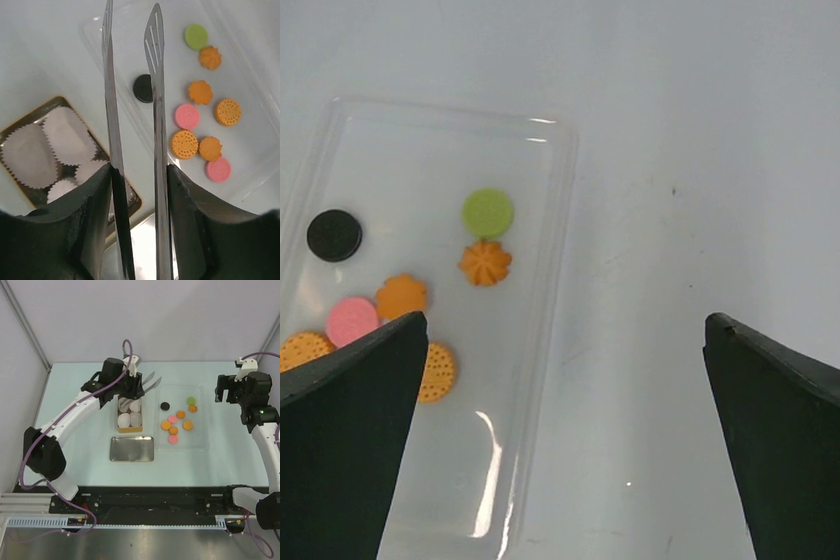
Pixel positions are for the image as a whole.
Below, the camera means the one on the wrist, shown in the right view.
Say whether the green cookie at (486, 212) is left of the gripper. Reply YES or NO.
YES
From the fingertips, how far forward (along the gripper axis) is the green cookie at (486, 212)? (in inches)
about 8.8 in
